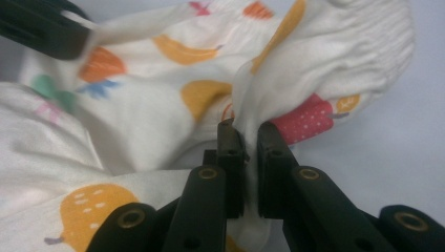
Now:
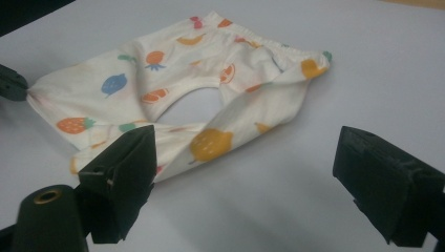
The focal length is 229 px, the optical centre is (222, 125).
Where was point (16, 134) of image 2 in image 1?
out of view
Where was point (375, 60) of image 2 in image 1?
out of view
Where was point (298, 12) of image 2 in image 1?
out of view
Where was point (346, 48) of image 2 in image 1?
out of view
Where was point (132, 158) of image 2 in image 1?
on the gripper
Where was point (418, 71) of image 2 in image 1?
out of view
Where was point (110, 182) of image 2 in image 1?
on the gripper
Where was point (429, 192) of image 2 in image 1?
on the gripper
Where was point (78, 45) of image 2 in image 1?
out of view
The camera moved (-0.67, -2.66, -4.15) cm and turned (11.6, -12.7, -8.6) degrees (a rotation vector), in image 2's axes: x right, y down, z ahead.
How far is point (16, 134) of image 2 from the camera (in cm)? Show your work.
Match in image 1: out of view, so can't triangulate
Estimated depth ≈ 25.1 cm
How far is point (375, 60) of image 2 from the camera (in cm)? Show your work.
Match in image 1: out of view, so can't triangulate
Estimated depth ≈ 24.0 cm
